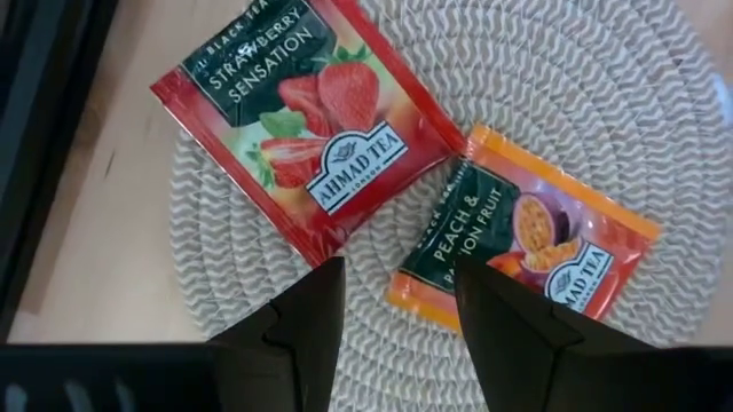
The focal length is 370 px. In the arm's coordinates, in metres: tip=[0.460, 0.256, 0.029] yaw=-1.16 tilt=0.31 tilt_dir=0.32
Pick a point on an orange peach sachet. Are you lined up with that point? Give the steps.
Orange peach sachet: pixel (527, 234)
Going straight down, the gripper lands at: (398, 266)
Offset right in the image ~ 0.043 m
Offset up in the image ~ 0.011 m
Image right, in the arm's axes = (cos(yaw), sin(yaw)) = (cos(-1.16), sin(-1.16)) = (0.399, -0.917)
Image up, in the arm's axes = (-sin(yaw), cos(yaw)) = (0.917, 0.399)
Move = offset right * image right + offset up * image up = 0.043 * (0.399, -0.917) + 0.011 * (0.917, 0.399) = (0.027, -0.035) m
Target = tip + move = (0.460, 0.256) + (0.027, -0.035) = (0.487, 0.221) m
Length of the move = sqrt(0.027**2 + (-0.035)**2) = 0.044 m
Lined up (within 0.02 m)? 0.044 >= 0.02, so no
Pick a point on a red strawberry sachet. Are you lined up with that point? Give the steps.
Red strawberry sachet: pixel (305, 126)
Going straight down, the gripper lands at: (398, 266)
Offset right in the image ~ -0.030 m
Offset up in the image ~ 0.045 m
Image right, in the arm's axes = (cos(yaw), sin(yaw)) = (cos(-1.16), sin(-1.16)) = (0.399, -0.917)
Image up, in the arm's axes = (-sin(yaw), cos(yaw)) = (0.917, 0.399)
Move = offset right * image right + offset up * image up = -0.030 * (0.399, -0.917) + 0.045 * (0.917, 0.399) = (0.029, 0.045) m
Target = tip + move = (0.460, 0.256) + (0.029, 0.045) = (0.489, 0.301) m
Length of the move = sqrt(0.029**2 + 0.045**2) = 0.054 m
Lined up (within 0.02 m)? 0.054 >= 0.02, so no
